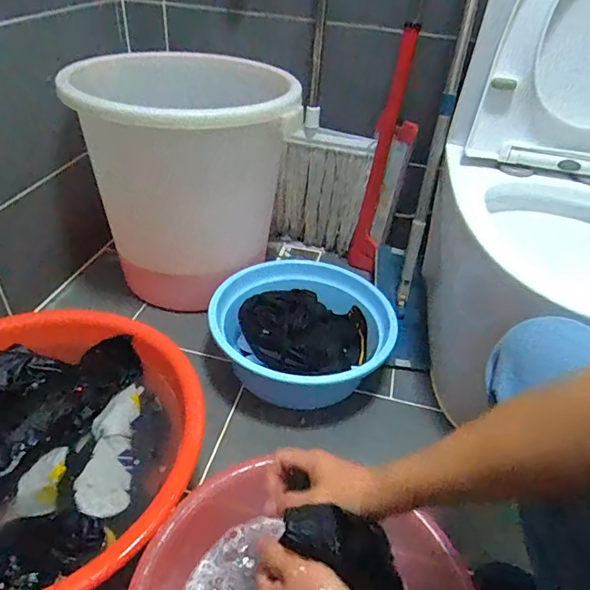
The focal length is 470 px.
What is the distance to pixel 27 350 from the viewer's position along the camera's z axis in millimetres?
828

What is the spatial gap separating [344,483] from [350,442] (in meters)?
0.47

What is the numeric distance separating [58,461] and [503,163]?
3.142 ft

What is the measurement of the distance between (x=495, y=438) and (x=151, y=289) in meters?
0.92

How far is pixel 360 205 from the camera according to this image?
1.33 metres

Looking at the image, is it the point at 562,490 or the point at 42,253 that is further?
the point at 42,253

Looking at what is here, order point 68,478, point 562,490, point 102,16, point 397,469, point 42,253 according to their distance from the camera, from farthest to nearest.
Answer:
1. point 102,16
2. point 42,253
3. point 68,478
4. point 397,469
5. point 562,490

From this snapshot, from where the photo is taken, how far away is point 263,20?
47.54 inches

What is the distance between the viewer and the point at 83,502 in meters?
0.63

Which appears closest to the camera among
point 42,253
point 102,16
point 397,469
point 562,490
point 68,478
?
point 562,490

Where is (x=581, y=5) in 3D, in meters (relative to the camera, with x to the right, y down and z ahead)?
(0.523, -0.527, 0.866)

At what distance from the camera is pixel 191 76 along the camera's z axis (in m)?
1.23

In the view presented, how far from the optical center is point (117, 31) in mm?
1282

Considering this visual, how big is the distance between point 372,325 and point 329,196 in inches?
18.12

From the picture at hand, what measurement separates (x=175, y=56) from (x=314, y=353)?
0.83 meters

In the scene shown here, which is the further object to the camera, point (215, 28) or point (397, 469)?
point (215, 28)

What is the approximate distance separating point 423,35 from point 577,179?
1.677 feet

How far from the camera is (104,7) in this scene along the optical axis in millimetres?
1233

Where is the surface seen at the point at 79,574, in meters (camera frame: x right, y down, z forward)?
(-0.243, 0.316, 0.520)

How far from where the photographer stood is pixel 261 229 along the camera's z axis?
1452 millimetres

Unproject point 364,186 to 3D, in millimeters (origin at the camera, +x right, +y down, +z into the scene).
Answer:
(191, -299, 1291)

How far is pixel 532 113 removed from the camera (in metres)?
0.89
